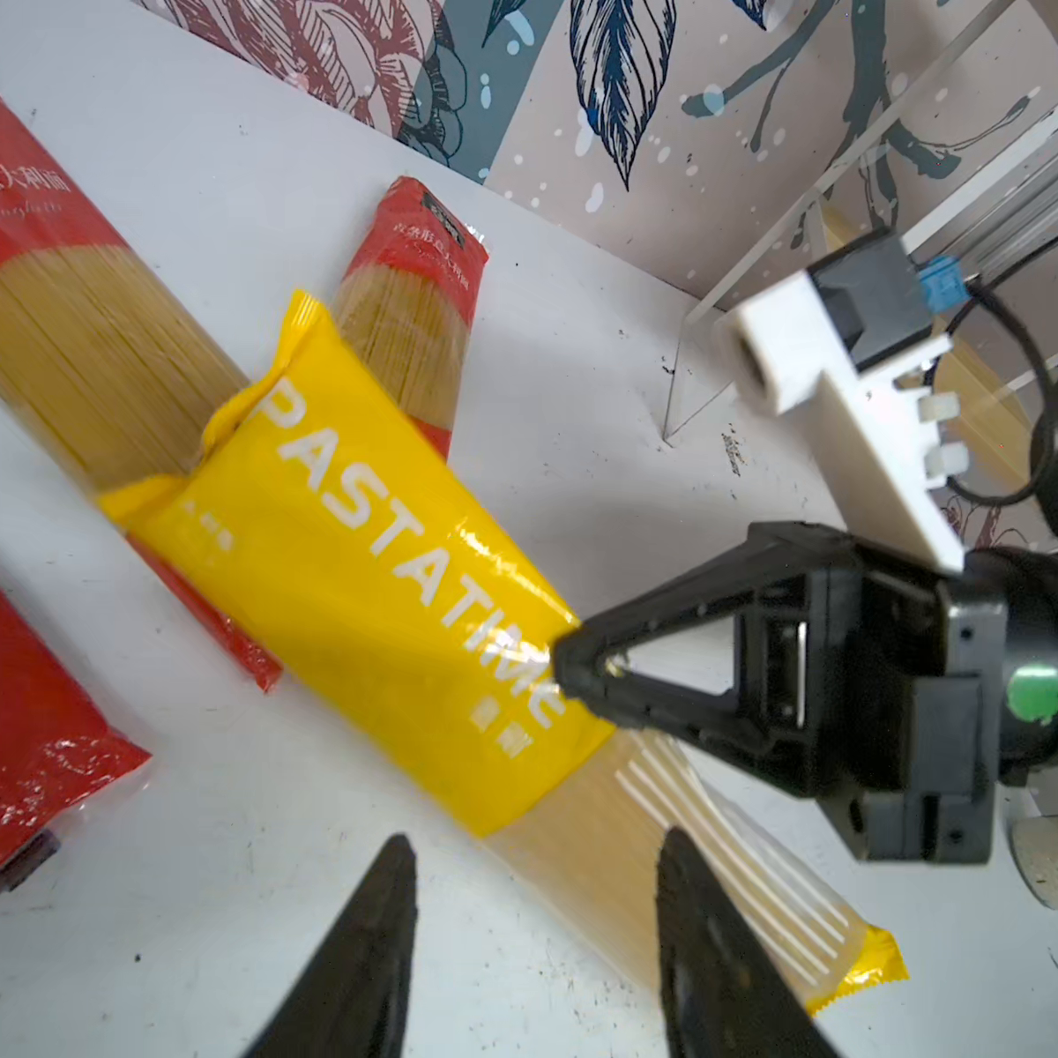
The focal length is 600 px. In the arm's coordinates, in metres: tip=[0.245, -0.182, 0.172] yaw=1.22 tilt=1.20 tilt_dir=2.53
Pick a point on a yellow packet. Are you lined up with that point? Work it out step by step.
Yellow packet: pixel (323, 526)
Spot straight below the gripper: (265, 939)
Error right in the picture ≈ -0.031 m (measured in the arm's xy plane; from this camera angle, the point appears right of the landing spot)
Error up in the picture ≈ 0.089 m
Picture right, in the arm's axes = (cos(yaw), sin(yaw)) = (cos(1.22), sin(1.22)) = (0.344, 0.939)
Picture up, in the arm's axes = (-sin(yaw), cos(yaw)) = (-0.939, 0.344)
Move = error right * picture right + error up * picture up = -0.031 * (0.344, 0.939) + 0.089 * (-0.939, 0.344) = (-0.094, 0.002) m
Goal = tip + move = (0.245, -0.182) + (-0.094, 0.002) = (0.151, -0.180) m
Distance to move = sqrt((-0.094)^2 + 0.002^2) = 0.094 m
Lined up (within 0.02 m)? 0.094 >= 0.02, so no
